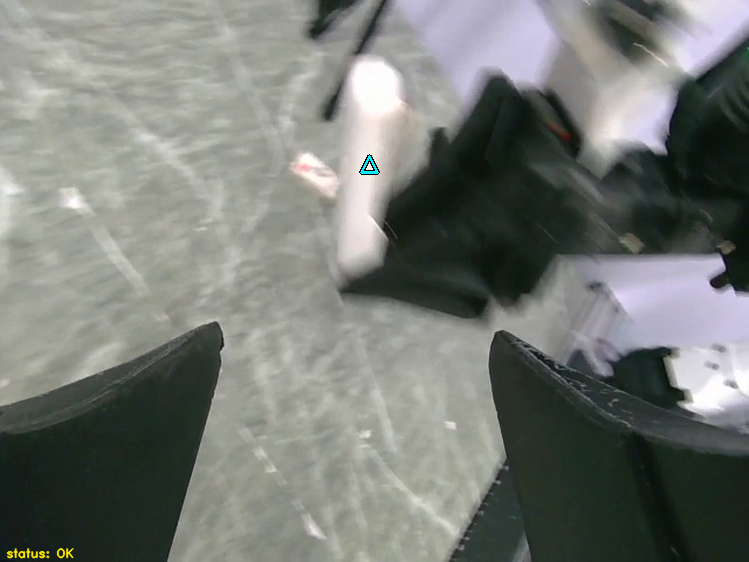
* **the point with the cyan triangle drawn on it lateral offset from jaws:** Right by 0.3cm.
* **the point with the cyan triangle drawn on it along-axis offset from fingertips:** 7.4cm.
